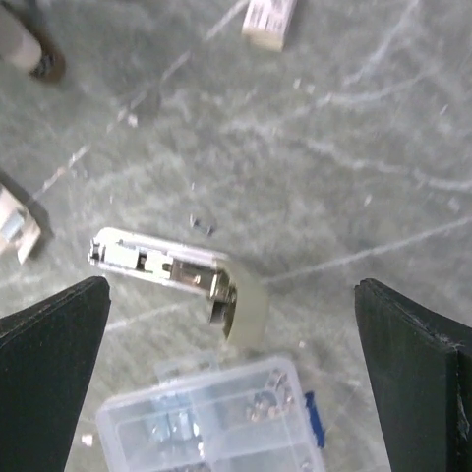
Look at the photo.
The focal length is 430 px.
Prompt: For the small white box at (266,20), what's the left/right correction for the gripper? Round it. Tell me briefly.
Response: 2 cm right, more or less.

Prompt: Where along the depth axis is the small white box at (266,20), counting from the camera? Round it. Tell me briefly.
Response: I'd say 27 cm.

